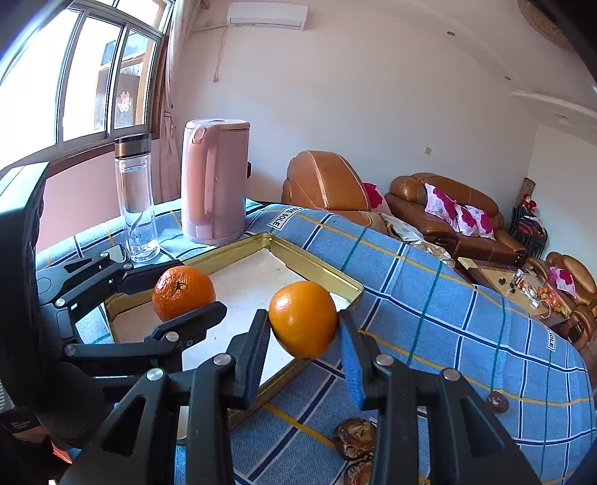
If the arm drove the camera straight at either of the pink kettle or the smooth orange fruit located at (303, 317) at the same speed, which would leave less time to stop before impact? The smooth orange fruit
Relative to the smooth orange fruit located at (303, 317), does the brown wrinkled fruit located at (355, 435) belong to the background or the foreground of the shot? The background
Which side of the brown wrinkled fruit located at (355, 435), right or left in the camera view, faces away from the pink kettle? Right
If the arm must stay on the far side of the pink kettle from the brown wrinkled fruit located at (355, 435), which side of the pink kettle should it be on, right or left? Left
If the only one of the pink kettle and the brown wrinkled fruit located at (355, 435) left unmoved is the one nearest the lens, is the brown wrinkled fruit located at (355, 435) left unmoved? Yes
